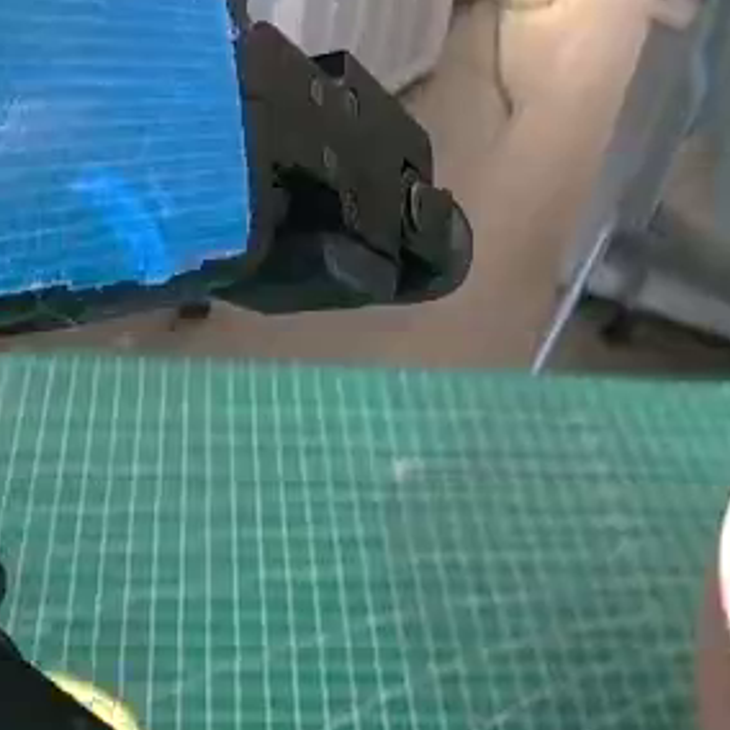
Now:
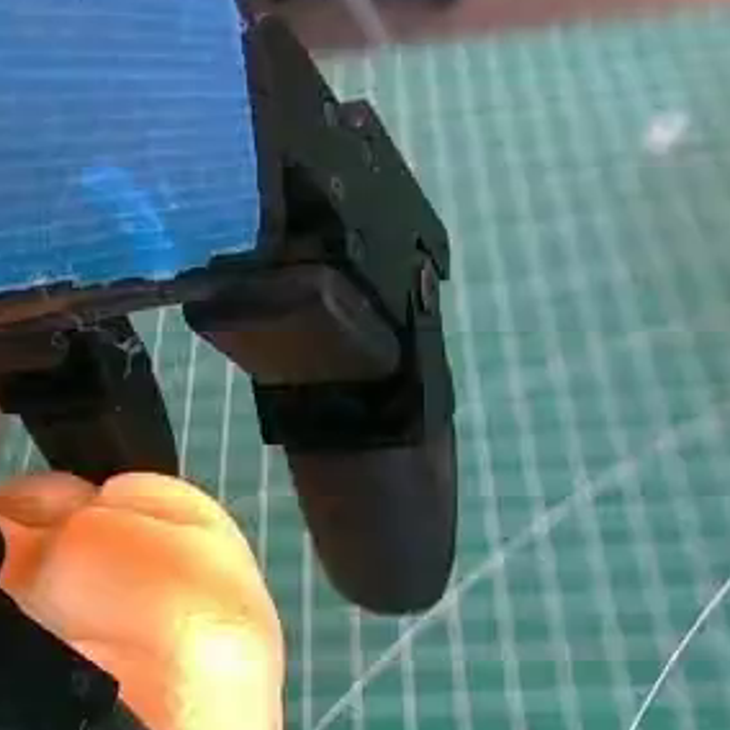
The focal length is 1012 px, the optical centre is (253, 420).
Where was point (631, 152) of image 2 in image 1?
[376, 484]
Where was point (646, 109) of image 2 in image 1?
[391, 447]
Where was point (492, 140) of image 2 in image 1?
[288, 454]
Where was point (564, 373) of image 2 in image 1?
[322, 640]
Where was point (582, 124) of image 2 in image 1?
[349, 452]
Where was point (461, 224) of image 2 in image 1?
[263, 519]
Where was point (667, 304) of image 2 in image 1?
[390, 599]
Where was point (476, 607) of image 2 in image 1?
out of view
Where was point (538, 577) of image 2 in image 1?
out of view
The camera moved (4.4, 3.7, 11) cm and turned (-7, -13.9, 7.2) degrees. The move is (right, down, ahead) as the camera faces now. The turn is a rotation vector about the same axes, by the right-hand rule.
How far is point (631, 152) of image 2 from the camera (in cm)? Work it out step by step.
In image 1: (376, 484)
Lens distortion: small
Corrected for the turn = (376, 484) rotated by (7, 13.9, -7.2) degrees = (638, 327)
Disparity in y = 327 - 152 = 175 px
Pixels from centre = 327 - 420 = -93 px
Depth = (focal length × move down - pixels from centre × move ahead) / disparity = (1012 × 3.7 - (-93) × 11) / 175 = (3744.4 - (-1023)) / 175 = 4767.4 / 175 = 27.2 cm
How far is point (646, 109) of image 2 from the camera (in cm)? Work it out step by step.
In image 1: (391, 447)
Lens distortion: small
Corrected for the turn = (391, 447) rotated by (7, 13.9, -7.2) degrees = (651, 285)
Disparity in y = 285 - 109 = 176 px
Pixels from centre = 285 - 420 = -135 px
Depth = (focal length × move down - pixels from centre × move ahead) / disparity = (1012 × 3.7 - (-135) × 11) / 176 = (3744.4 - (-1485)) / 176 = 5229.4 / 176 = 29.7 cm
